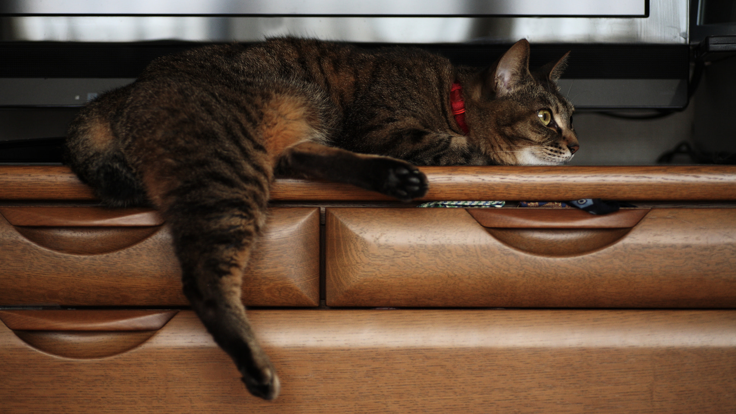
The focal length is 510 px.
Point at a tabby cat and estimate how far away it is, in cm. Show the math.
Pixel: (299, 130)
Edge pixels: (96, 189), (556, 90)
Size in pixels = sqrt((556 - 96)^2 + (189 - 90)^2) = 471 px
Real size: about 40.7 cm
Distance = focal length * real size / size in pixels = 510 * 40.7 / 471 = 44.1 cm
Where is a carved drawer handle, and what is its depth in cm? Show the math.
Pixel: (556, 218)
Edge pixels: (468, 212), (642, 218)
Size in pixels = sqrt((642 - 468)^2 + (218 - 212)^2) = 174 px
Real size: about 14.0 cm
Distance = focal length * real size / size in pixels = 510 * 14.0 / 174 = 41.0 cm
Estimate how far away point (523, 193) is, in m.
0.406
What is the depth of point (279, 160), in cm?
44.1
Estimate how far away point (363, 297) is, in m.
0.409
